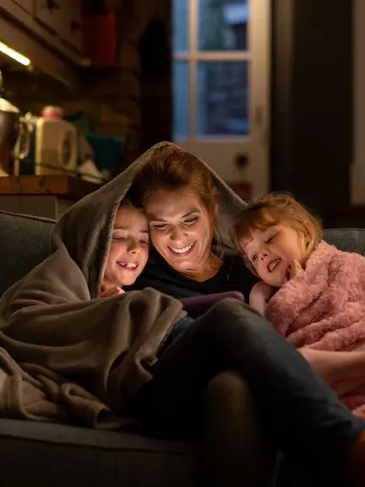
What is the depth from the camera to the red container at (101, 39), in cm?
444.5
